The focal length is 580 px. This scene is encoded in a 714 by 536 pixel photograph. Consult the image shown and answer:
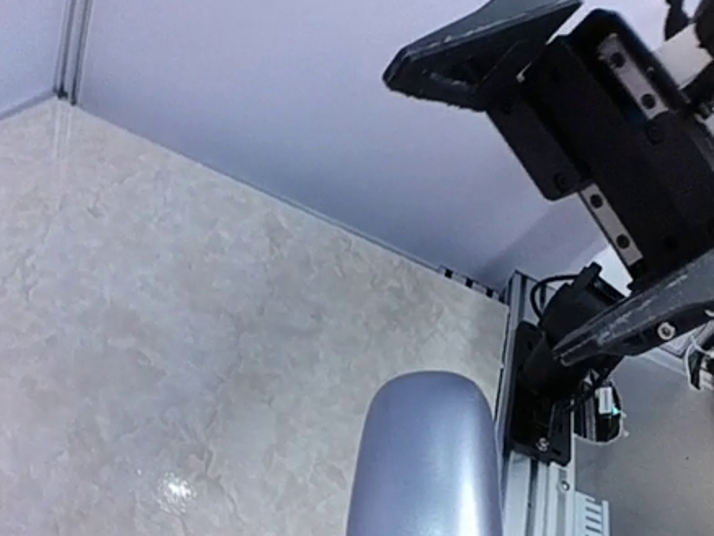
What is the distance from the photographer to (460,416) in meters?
0.099

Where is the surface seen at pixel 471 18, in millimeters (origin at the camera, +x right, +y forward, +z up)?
(34, 162, 76)

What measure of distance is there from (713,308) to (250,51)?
68.4 cm

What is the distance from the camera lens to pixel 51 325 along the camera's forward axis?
44.6 cm

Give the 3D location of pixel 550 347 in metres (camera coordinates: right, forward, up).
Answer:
(0.189, 0.541, -0.078)

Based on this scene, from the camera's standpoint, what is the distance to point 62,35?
74.4 cm

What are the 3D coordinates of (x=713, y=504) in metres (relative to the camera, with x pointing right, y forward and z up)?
(0.391, 0.515, -0.262)

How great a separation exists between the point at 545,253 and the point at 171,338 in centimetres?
48.9

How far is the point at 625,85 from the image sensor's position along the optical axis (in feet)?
0.588

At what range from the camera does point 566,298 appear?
0.498m

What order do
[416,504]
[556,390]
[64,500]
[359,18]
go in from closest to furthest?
[416,504]
[64,500]
[556,390]
[359,18]

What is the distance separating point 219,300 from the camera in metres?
0.540

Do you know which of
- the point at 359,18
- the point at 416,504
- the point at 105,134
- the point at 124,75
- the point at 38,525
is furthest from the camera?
the point at 124,75

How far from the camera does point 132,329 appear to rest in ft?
1.562

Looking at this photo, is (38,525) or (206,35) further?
(206,35)

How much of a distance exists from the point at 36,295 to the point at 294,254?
0.280 m

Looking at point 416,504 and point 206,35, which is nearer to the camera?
point 416,504

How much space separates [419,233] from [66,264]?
0.454 meters

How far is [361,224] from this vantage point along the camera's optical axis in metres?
0.793

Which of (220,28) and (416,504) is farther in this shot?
(220,28)

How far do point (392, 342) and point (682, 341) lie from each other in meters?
0.460

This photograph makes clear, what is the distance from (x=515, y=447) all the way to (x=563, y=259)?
317mm

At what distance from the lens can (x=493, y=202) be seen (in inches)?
28.50
